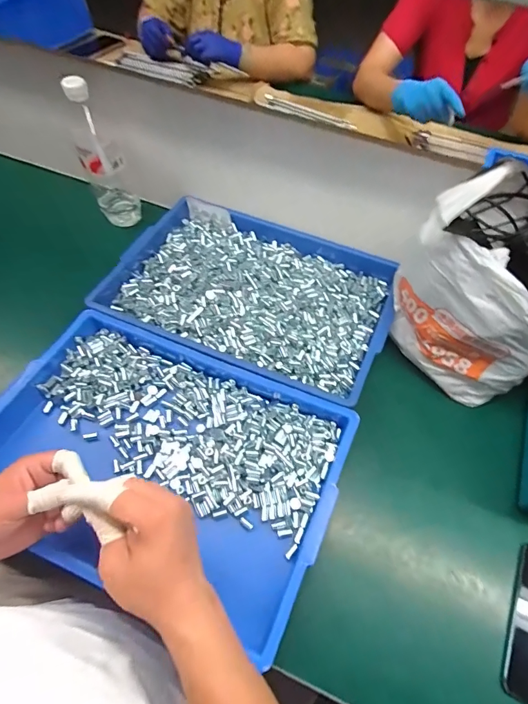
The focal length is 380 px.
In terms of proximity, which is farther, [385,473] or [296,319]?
[296,319]

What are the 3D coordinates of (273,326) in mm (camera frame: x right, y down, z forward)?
(16, -38, 584)

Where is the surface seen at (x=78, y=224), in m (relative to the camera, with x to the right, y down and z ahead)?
(-0.428, -0.295, 0.957)

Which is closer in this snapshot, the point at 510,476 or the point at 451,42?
the point at 510,476

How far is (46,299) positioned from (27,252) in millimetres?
137

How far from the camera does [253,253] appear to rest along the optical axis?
677 millimetres

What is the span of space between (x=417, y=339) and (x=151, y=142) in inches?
20.79

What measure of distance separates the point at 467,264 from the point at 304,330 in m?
0.239

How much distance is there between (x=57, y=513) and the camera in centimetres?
38.1

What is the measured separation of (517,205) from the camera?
470mm

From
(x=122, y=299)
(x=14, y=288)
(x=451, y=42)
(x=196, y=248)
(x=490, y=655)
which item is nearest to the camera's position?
(x=490, y=655)

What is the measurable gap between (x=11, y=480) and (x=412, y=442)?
0.461 metres

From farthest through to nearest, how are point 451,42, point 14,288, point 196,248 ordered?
point 14,288 → point 451,42 → point 196,248

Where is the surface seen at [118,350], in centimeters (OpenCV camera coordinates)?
(-20.7, -0.1, 57.5)

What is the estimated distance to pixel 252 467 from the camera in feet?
1.575

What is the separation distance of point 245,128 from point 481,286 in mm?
403

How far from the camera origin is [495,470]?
474 mm

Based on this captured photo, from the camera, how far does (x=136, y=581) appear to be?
0.298 meters

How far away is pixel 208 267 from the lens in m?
0.649

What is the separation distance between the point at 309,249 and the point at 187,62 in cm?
67.3

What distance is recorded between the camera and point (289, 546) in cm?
43.5

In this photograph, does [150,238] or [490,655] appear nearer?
[490,655]

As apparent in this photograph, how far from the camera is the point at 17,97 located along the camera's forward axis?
0.714m
